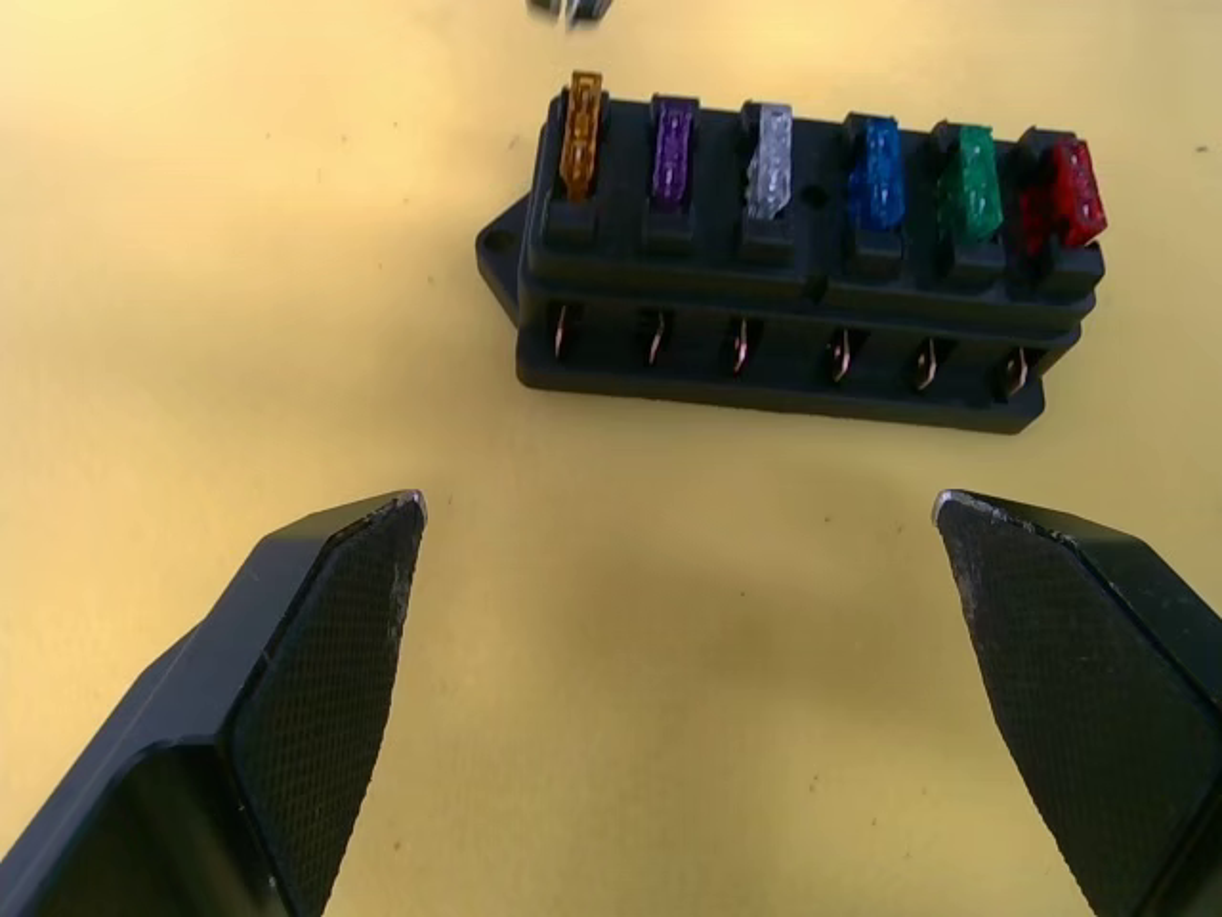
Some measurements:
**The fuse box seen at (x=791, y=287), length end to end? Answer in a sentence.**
The real-world length of the fuse box seen at (x=791, y=287) comes to approximately 10 centimeters.

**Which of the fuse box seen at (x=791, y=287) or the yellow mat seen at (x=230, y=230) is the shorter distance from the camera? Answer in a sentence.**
Of the fuse box seen at (x=791, y=287) and the yellow mat seen at (x=230, y=230), the shallower in depth is the fuse box.

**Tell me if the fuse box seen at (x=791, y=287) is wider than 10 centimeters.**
No

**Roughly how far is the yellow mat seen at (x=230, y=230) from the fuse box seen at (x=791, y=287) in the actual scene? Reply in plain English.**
Straight-line distance, the yellow mat seen at (x=230, y=230) to the fuse box seen at (x=791, y=287): 11 centimeters.

